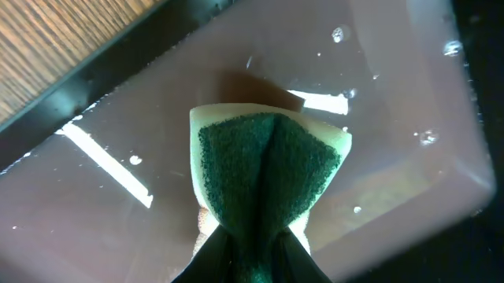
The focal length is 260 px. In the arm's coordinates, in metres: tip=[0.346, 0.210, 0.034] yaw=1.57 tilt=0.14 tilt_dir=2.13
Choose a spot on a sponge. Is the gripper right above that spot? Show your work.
Sponge: pixel (264, 170)
Going straight down, the gripper lands at: (249, 232)
Offset right in the image: about 0.004 m
Offset up in the image: about 0.027 m
Image right, in the arm's axes = (cos(yaw), sin(yaw)) = (cos(1.57), sin(1.57)) = (0.001, 1.000)
Image up, in the arm's axes = (-sin(yaw), cos(yaw)) = (-1.000, 0.001)
Move = offset right * image right + offset up * image up = 0.004 * (0.001, 1.000) + 0.027 * (-1.000, 0.001) = (-0.027, 0.004) m
Goal = tip + move = (0.346, 0.210) + (-0.027, 0.004) = (0.319, 0.214) m
Distance to move = sqrt((-0.027)^2 + 0.004^2) = 0.027 m
Lined up (within 0.02 m)? 0.027 >= 0.02, so no
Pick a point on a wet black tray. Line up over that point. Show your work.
Wet black tray: pixel (394, 102)
Going straight down, the gripper lands at: (249, 232)
Offset right in the image: about 0.071 m
Offset up in the image: about 0.040 m
Image right, in the arm's axes = (cos(yaw), sin(yaw)) = (cos(1.57), sin(1.57)) = (0.001, 1.000)
Image up, in the arm's axes = (-sin(yaw), cos(yaw)) = (-1.000, 0.001)
Move = offset right * image right + offset up * image up = 0.071 * (0.001, 1.000) + 0.040 * (-1.000, 0.001) = (-0.040, 0.071) m
Goal = tip + move = (0.346, 0.210) + (-0.040, 0.071) = (0.306, 0.281) m
Distance to move = sqrt((-0.040)^2 + 0.071^2) = 0.081 m
Lined up to begin with (within 0.02 m)? 0.081 >= 0.02, so no
